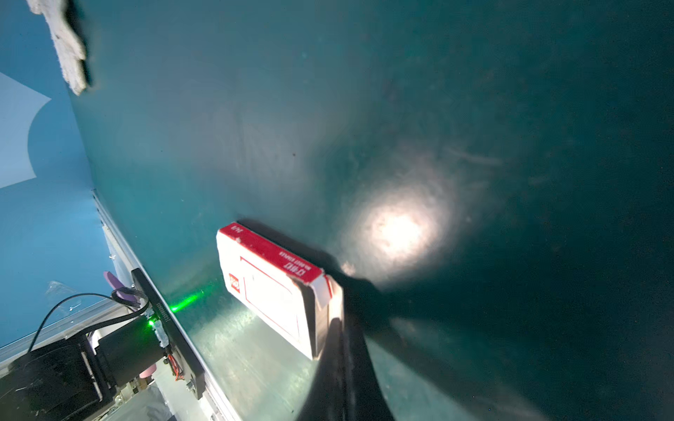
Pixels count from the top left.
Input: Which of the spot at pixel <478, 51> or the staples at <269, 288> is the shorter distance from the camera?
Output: The spot at pixel <478, 51>
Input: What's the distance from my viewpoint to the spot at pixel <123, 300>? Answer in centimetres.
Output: Roughly 34.7 centimetres
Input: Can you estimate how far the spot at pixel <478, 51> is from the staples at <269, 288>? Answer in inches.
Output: Roughly 4.2 inches
